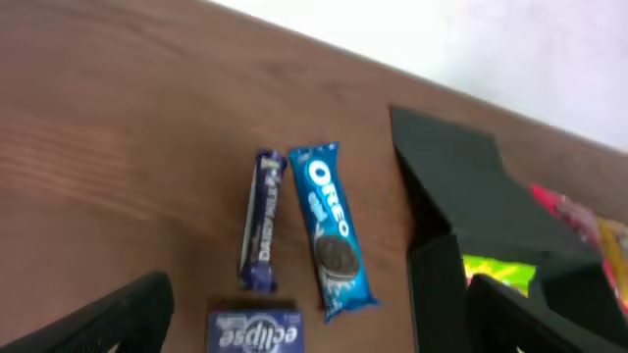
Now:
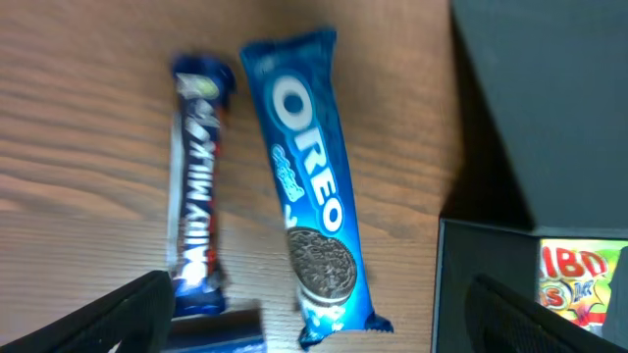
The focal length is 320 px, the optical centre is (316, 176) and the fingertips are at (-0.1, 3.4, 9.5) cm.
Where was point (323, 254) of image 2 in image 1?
[340, 248]
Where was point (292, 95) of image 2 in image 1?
[319, 169]
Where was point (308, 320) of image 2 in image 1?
[331, 294]
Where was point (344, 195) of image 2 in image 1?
[349, 220]
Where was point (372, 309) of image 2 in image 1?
[370, 291]
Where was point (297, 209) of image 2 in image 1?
[324, 224]
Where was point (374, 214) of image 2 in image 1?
[366, 249]
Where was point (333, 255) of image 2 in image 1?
[345, 249]
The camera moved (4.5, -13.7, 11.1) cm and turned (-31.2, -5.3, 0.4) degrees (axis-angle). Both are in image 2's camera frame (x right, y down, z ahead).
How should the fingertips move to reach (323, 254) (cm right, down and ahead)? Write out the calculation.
In image 1: (340, 248)
Lens distortion: small
Corrected for the turn = (340, 248) rotated by (31.2, 5.3, -0.4) degrees = (372, 68)
Shift in y = 68 − 254 = -186 px
Pixels from centre = 68 − 176 = -108 px
Depth = (focal length × move down − pixels from centre × move ahead) / shift = (320 × (-13.7) − (-108) × 11.1) / (-186) = (-4384 − (-1198.8)) / (-186) = -3185.2 / (-186) = 17.1 cm
Right of the camera = (x − centre x) × depth / focal length = (323 − 316) × 17.1 / 320 = 0.4 cm
Down from the camera = (y − centre y) × depth / focal length = (254 − 176) × 17.1 / 320 = 4.2 cm
From the fingertips = (right, down, depth) − fingertips = (0.4, 4.2, 17.1) − (-0.1, 3.4, 9.5) = (0.5, 0.8, 7.6) cm
Is that point where the fingertips would close? no
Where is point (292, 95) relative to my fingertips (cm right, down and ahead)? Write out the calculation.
In image 1: (319, 169)
Lens distortion: small
Corrected for the turn = (319, 169) rotated by (31.2, 5.3, -0.4) degrees = (352, -28)
Shift in y = -28 − 95 = -123 px
Pixels from centre = -28 − 176 = -204 px
Depth = (focal length × move down − pixels from centre × move ahead) / shift = (320 × (-13.7) − (-204) × 11.1) / (-123) = (-4384 − (-2264.4)) / (-123) = -2119.6 / (-123) = 17.2 cm
Right of the camera = (x − centre x) × depth / focal length = (292 − 316) × 17.2 / 320 = -1.3 cm
Down from the camera = (y − centre y) × depth / focal length = (95 − 176) × 17.2 / 320 = -4.4 cm
From the fingertips = (right, down, depth) − fingertips = (-1.3, -4.4, 17.2) − (-0.1, 3.4, 9.5) = (-1.2, -7.8, 7.7) cm
Is that point where the fingertips would close? no
